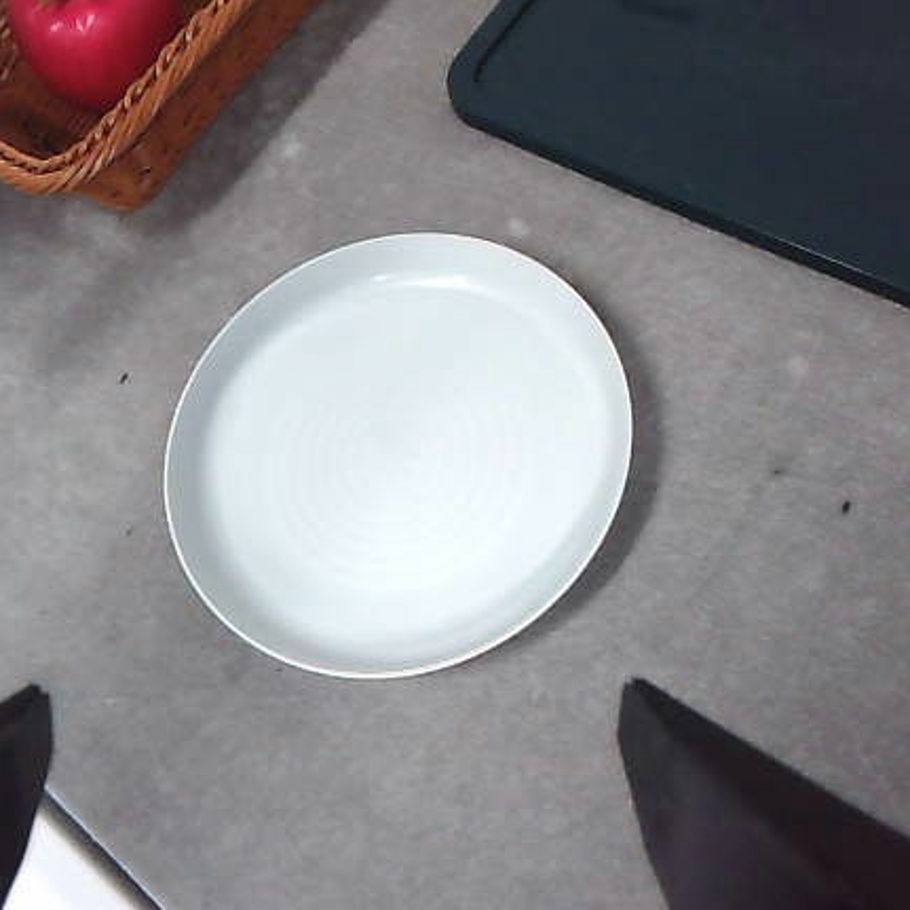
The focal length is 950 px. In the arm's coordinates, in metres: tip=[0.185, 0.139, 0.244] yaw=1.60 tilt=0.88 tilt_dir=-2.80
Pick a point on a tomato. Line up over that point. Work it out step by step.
Tomato: at (87, 34)
Spot straight below the gripper: (567, 860)
Offset right in the picture ~ -0.176 m
Offset up in the picture ~ 0.355 m
Picture right, in the arm's axes = (cos(yaw), sin(yaw)) = (cos(1.60), sin(1.60)) = (-0.029, 1.000)
Picture up, in the arm's axes = (-sin(yaw), cos(yaw)) = (-1.000, -0.029)
Move = offset right * picture right + offset up * picture up = -0.176 * (-0.029, 1.000) + 0.355 * (-1.000, -0.029) = (-0.350, -0.186) m
Target = tip + move = (0.185, 0.139) + (-0.350, -0.186) = (-0.165, -0.047) m
Distance to move = sqrt((-0.350)**2 + (-0.186)**2) = 0.396 m
Lined up already (within 0.02 m)? 0.396 >= 0.02, so no
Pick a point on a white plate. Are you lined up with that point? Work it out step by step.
White plate: at (395, 465)
Spot straight below the gripper: (567, 860)
Offset right in the picture ~ -0.052 m
Offset up in the picture ~ 0.147 m
Picture right, in the arm's axes = (cos(yaw), sin(yaw)) = (cos(1.60), sin(1.60)) = (-0.029, 1.000)
Picture up, in the arm's axes = (-sin(yaw), cos(yaw)) = (-1.000, -0.029)
Move = offset right * picture right + offset up * picture up = -0.052 * (-0.029, 1.000) + 0.147 * (-1.000, -0.029) = (-0.145, -0.056) m
Target = tip + move = (0.185, 0.139) + (-0.145, -0.056) = (0.040, 0.083) m
Distance to move = sqrt((-0.145)**2 + (-0.056)**2) = 0.155 m
Lined up (within 0.02 m)? 0.155 >= 0.02, so no
